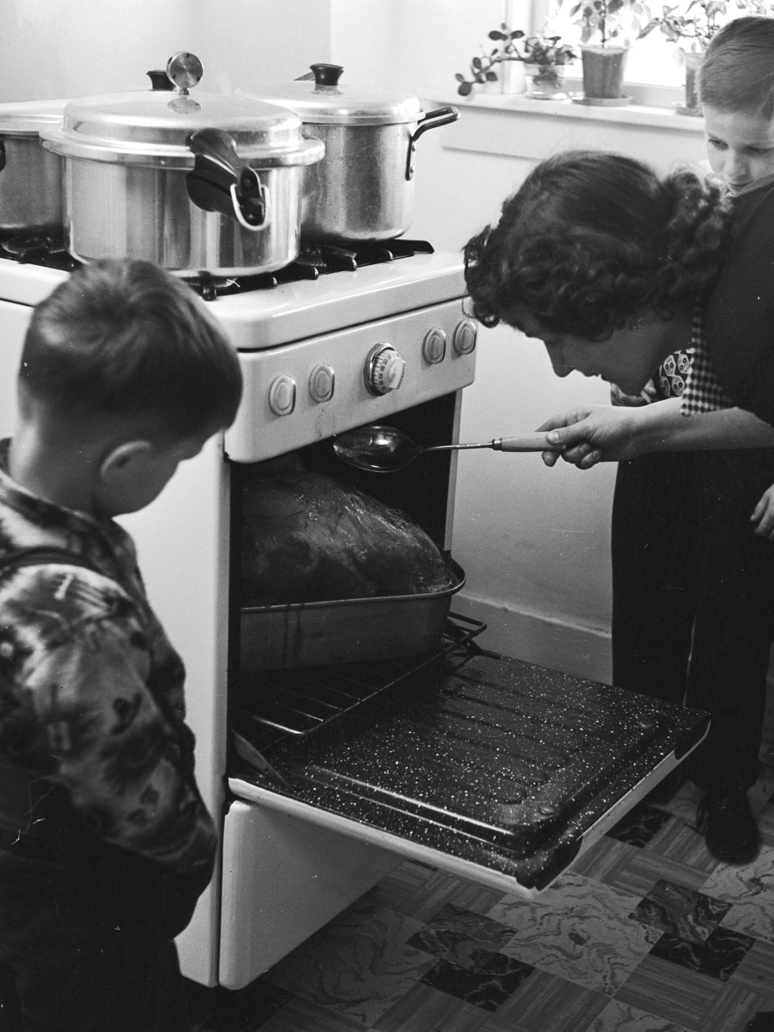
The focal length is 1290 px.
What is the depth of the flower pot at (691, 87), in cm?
115.3
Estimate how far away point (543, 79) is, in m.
1.320
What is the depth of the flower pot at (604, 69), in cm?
131.2
